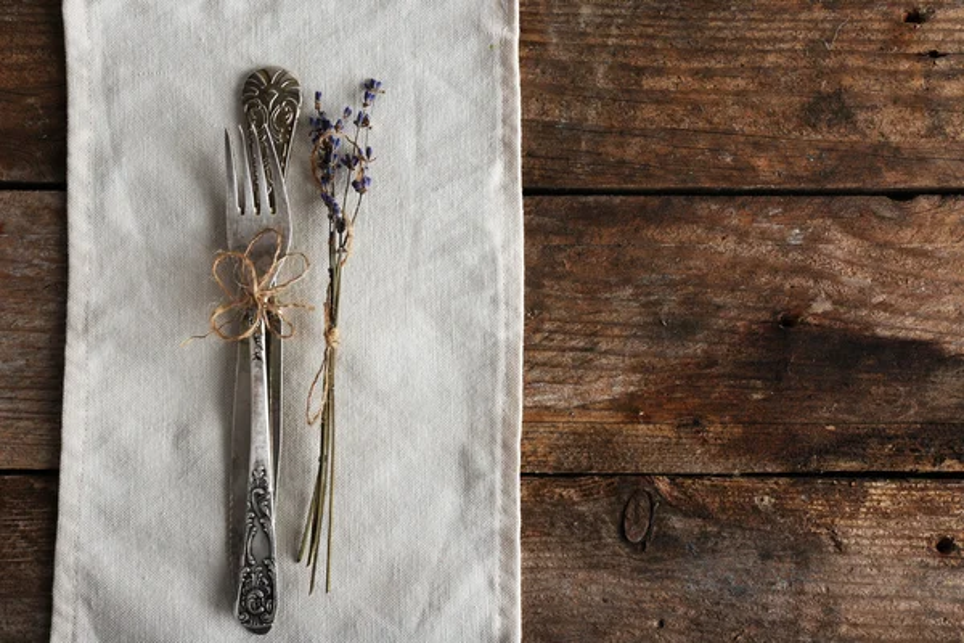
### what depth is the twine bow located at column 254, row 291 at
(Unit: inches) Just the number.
21.4

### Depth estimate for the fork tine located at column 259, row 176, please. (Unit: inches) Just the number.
21.9

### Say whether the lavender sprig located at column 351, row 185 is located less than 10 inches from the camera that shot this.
No

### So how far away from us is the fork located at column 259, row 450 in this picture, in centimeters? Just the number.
55.3

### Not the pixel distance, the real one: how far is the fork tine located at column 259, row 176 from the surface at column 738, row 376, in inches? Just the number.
8.3

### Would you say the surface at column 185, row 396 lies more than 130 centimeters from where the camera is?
No

